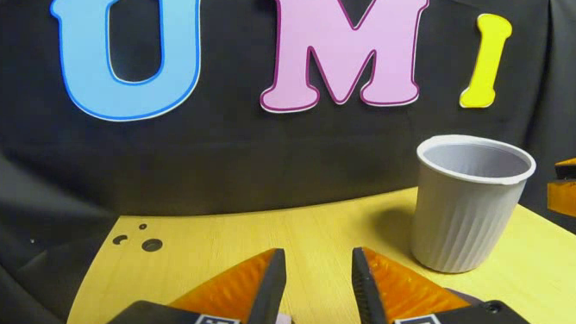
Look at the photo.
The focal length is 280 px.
If I drew a straight line from pixel (193, 110) to pixel (499, 127), how long would it be in mm? Format: JSON
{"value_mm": 715}
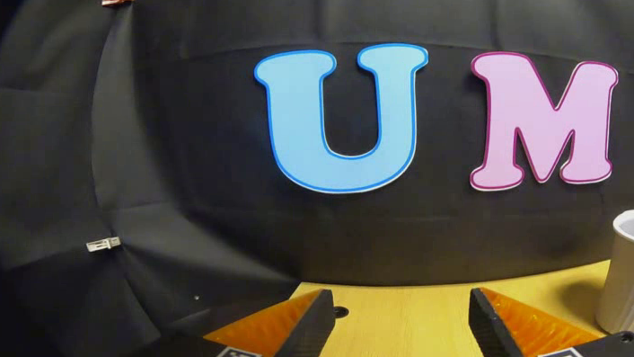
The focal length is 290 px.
If I drew a straight line from pixel (350, 316) to pixel (417, 94), how long would it be in mm? Format: JSON
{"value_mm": 517}
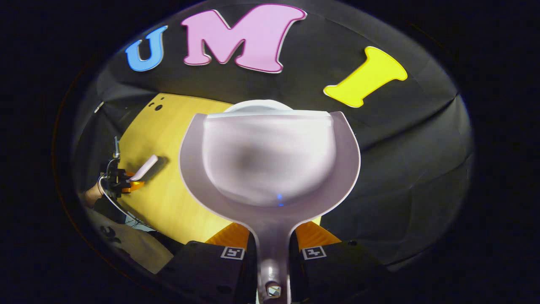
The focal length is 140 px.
If I drew a straight line from pixel (163, 150) to pixel (195, 151), how long would it be in mm? Format: JSON
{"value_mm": 444}
